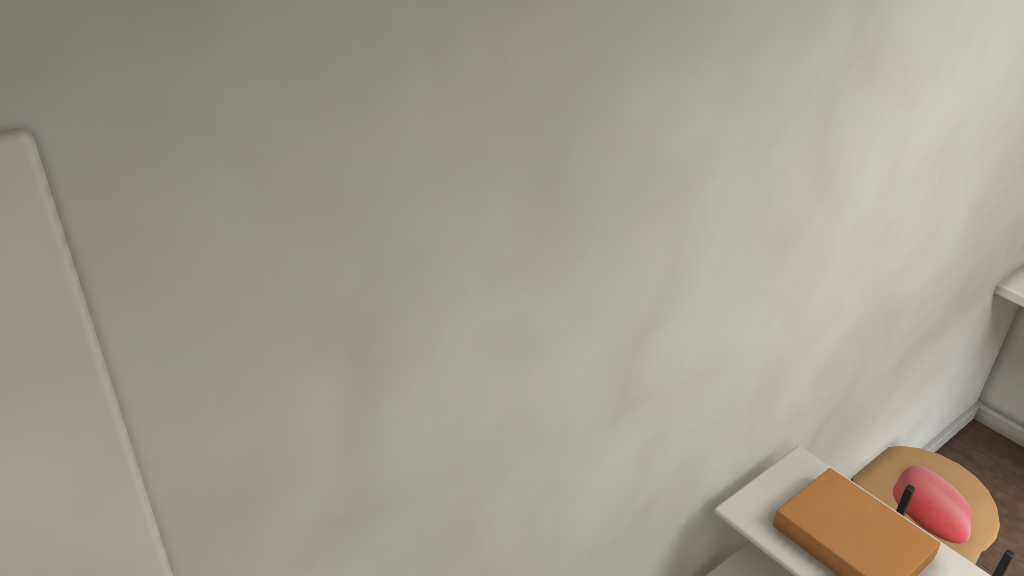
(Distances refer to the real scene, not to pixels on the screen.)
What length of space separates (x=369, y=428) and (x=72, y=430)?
434 mm

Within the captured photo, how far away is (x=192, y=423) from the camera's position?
1.095 meters

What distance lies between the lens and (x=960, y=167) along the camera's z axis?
7.751ft

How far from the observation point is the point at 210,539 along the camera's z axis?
3.961 ft

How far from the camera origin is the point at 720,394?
2051 millimetres

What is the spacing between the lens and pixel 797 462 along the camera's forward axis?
2330 millimetres

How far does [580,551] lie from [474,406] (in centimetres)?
66.9

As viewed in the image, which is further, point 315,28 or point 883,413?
point 883,413

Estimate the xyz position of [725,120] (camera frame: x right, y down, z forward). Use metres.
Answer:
(0.368, -0.288, 1.540)

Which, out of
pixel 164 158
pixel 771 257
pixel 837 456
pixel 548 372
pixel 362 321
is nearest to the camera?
pixel 164 158

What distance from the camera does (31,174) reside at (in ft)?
2.703

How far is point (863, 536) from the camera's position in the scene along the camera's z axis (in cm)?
206.4

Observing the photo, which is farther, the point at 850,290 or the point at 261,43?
the point at 850,290

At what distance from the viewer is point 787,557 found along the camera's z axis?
6.839 feet

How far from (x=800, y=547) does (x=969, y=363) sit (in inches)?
65.55

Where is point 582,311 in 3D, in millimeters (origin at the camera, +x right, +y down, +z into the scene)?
(121, 40, 1530)

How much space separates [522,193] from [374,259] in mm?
252

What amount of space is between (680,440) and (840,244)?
0.595m

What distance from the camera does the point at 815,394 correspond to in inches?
96.57

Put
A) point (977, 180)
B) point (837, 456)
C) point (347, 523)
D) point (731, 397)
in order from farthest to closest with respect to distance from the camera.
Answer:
1. point (837, 456)
2. point (977, 180)
3. point (731, 397)
4. point (347, 523)

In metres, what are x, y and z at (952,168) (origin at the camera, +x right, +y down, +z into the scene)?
(1.146, -0.311, 2.329)

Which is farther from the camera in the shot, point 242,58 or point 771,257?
point 771,257

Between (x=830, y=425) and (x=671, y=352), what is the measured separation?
1.093 meters
